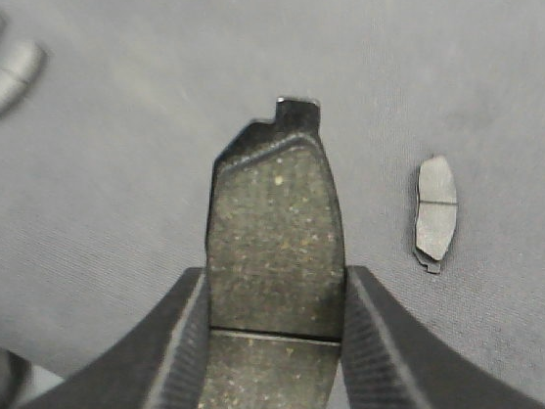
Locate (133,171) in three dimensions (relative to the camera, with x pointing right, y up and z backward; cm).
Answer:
(-14.6, 3.5, -51.1)

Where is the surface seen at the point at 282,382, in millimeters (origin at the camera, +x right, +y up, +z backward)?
(2, -44, -123)

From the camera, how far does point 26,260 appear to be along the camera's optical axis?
1.617 feet

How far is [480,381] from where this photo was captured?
2.88 inches

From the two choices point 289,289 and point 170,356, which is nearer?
point 170,356

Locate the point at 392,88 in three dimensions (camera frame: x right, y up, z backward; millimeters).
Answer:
(127, 122, -505)

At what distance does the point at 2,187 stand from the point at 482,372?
0.555 meters

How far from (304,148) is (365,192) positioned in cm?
36.4

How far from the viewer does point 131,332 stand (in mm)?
92

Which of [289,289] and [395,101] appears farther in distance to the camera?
[395,101]

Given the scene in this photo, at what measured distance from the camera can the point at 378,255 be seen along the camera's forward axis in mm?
444

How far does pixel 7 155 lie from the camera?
0.541 m

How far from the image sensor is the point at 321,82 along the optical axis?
20.43 inches

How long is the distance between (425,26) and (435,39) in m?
0.021

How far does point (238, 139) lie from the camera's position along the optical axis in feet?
0.381

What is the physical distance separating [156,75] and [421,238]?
341mm

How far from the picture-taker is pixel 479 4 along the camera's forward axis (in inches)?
20.90

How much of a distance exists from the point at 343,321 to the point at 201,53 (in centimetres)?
49.1

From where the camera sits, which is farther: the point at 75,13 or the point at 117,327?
the point at 75,13

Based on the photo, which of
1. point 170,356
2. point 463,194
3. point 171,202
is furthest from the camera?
point 171,202

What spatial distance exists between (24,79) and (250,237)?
22.01 inches

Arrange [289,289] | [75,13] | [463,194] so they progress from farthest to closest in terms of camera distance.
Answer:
1. [75,13]
2. [463,194]
3. [289,289]

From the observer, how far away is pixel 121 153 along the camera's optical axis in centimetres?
52.1
